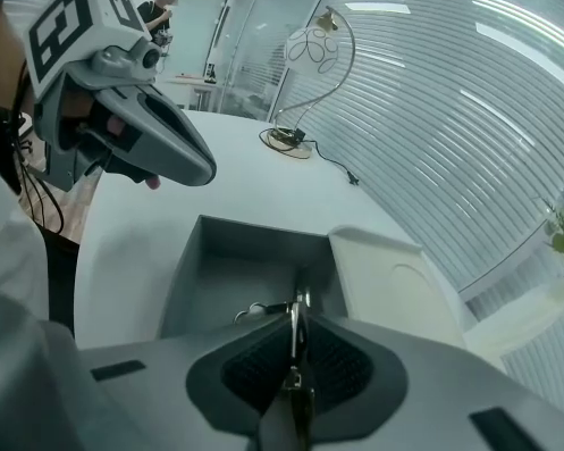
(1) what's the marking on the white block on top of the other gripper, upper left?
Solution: black square marker pattern
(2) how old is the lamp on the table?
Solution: can't tell from a photo
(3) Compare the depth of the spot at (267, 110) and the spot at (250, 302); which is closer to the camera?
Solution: the spot at (250, 302)
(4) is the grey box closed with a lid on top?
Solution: No, the grey box is open.
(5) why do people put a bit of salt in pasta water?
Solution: It seasons the pasta while it cooks.
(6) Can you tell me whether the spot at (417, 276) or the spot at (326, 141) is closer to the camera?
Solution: the spot at (417, 276)
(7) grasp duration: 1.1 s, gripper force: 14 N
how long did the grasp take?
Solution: The grasp took 1.1 s.
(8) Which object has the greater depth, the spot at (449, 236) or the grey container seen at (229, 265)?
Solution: the spot at (449, 236)
